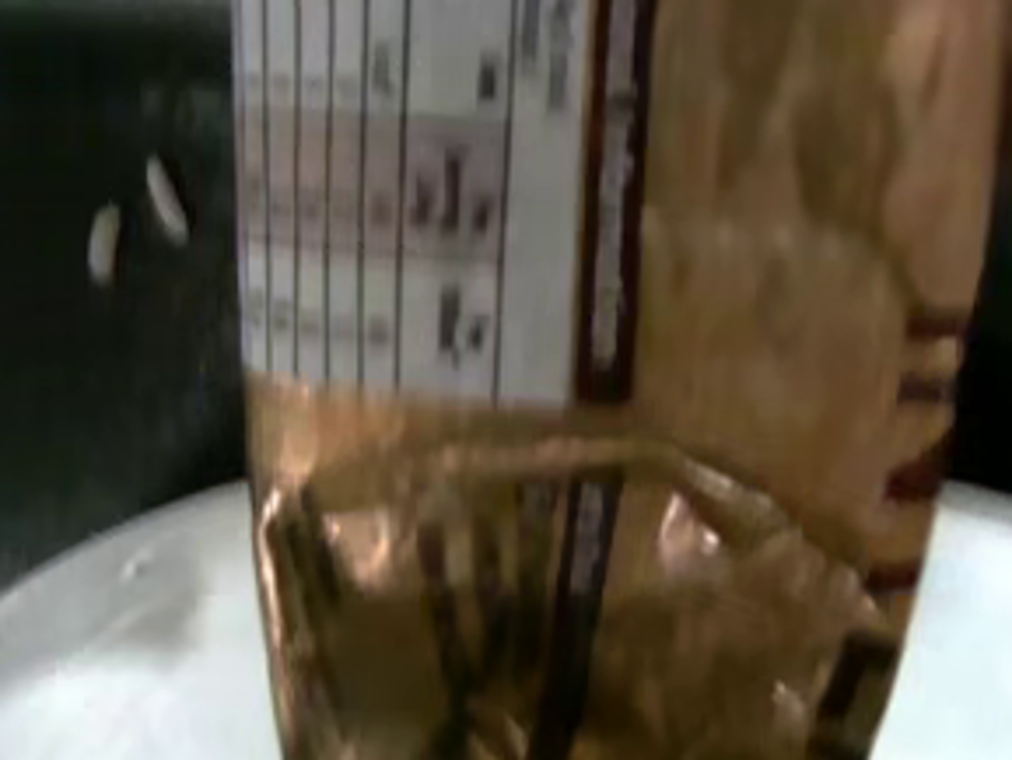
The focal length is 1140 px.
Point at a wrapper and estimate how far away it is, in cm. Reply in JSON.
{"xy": [621, 26], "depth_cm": 5.7}
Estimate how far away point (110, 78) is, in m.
0.094
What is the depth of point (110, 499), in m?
0.111
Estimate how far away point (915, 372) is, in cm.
6.2
